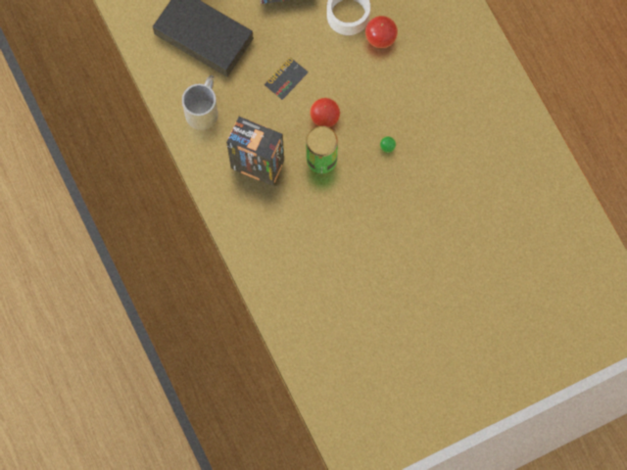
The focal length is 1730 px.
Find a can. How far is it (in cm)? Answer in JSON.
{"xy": [321, 149], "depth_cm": 353.2}
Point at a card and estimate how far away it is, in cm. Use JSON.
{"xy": [286, 78], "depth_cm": 370.4}
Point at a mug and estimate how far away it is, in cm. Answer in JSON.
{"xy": [201, 105], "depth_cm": 368.5}
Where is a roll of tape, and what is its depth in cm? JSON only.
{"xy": [346, 26], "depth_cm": 368.9}
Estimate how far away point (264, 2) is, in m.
3.747
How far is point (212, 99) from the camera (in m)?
3.655
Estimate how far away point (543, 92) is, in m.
4.442
